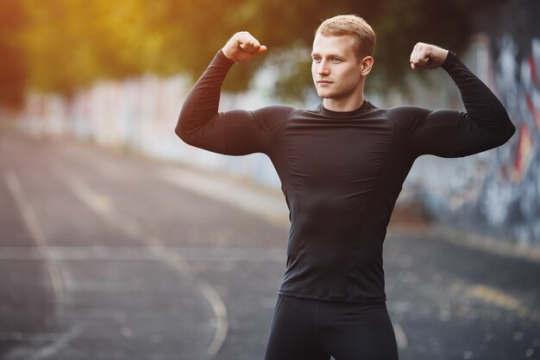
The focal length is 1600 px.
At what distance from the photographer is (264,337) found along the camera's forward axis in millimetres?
13023

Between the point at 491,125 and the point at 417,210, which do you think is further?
the point at 417,210

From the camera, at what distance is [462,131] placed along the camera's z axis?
18.0 feet

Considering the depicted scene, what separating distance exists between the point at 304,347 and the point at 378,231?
47cm

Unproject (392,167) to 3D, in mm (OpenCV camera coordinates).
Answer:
(418, -44, 5482)

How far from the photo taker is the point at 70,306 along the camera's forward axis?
1523 centimetres

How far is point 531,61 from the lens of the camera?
76.2ft

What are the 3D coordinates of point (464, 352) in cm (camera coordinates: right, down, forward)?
(148, 131, 1219)

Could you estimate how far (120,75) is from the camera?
75998 millimetres

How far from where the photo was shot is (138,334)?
520 inches

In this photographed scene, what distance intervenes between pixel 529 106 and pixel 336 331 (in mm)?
18248

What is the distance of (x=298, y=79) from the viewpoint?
92.2 ft

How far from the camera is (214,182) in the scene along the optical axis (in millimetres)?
50342

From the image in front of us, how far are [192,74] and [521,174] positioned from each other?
8.32 meters

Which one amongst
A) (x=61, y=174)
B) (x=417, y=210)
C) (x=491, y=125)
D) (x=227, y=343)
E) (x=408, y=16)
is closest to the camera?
(x=491, y=125)

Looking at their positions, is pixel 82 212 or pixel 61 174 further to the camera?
pixel 61 174

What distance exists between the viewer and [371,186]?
5.40m

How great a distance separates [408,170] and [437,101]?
23.2m

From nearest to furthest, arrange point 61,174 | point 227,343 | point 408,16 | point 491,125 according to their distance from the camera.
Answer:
point 491,125, point 227,343, point 408,16, point 61,174

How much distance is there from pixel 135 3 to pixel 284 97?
3.20 meters

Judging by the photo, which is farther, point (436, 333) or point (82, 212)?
point (82, 212)

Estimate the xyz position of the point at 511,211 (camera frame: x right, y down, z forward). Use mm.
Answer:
(3658, 469, 24223)

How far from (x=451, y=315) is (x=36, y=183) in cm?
3029
